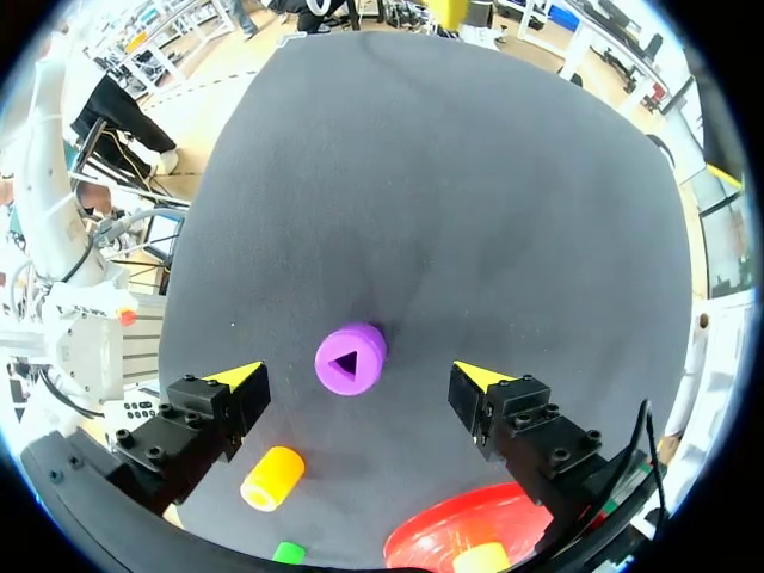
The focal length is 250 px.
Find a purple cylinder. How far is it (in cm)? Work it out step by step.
Position in the image: (351, 355)
Edge pixels: (329, 335), (374, 381)
Size in the image = √((374 - 329)² + (381 - 335)²) = 64 px
True size ≈ 2.8 cm
Depth = focal length × true size / size in the image = 250 × 2.8 / 64 = 10.9 cm
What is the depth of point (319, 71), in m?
0.196
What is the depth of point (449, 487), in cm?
13.4
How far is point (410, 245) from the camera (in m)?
0.162
